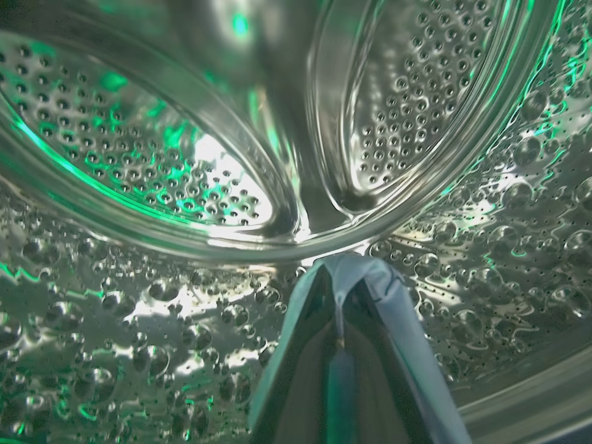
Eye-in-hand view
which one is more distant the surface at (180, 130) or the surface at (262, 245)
the surface at (262, 245)
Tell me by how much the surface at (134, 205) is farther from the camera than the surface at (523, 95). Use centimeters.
roughly 10.1 centimetres
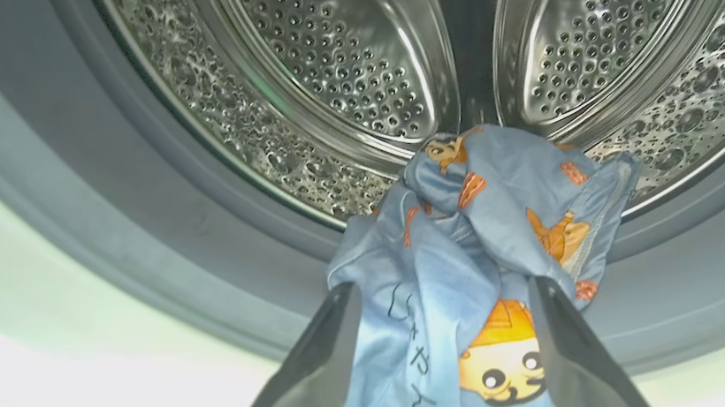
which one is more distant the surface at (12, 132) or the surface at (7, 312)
the surface at (7, 312)
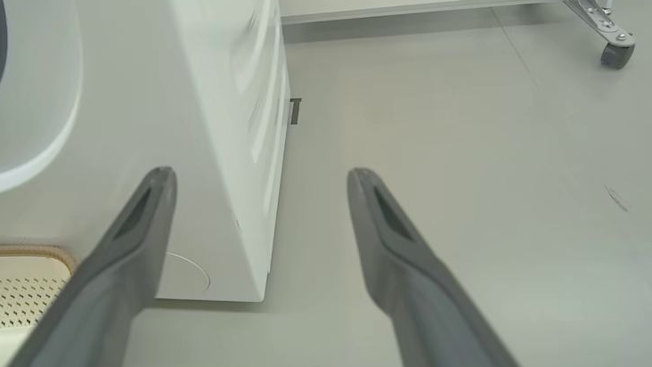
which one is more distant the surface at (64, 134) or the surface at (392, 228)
the surface at (64, 134)
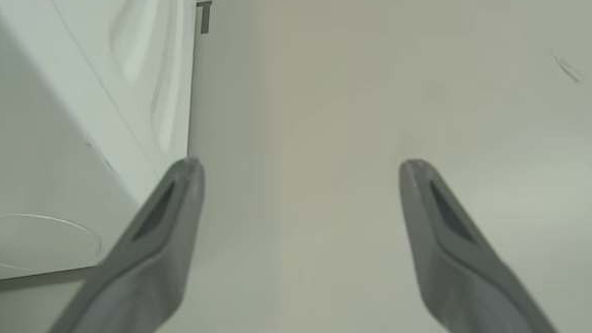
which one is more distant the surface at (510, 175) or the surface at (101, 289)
the surface at (510, 175)
